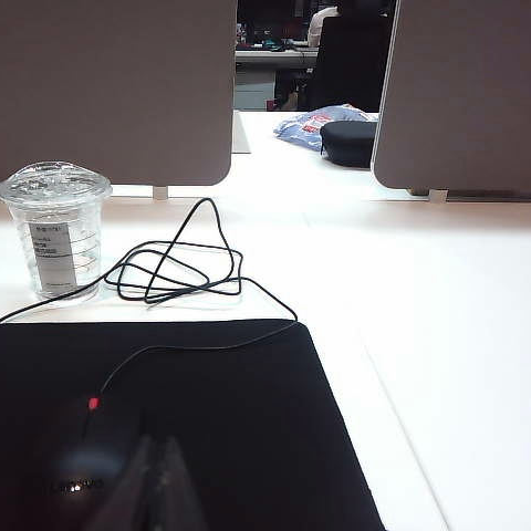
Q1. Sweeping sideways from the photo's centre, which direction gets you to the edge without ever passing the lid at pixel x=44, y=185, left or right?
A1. right

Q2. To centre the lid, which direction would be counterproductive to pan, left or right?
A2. right

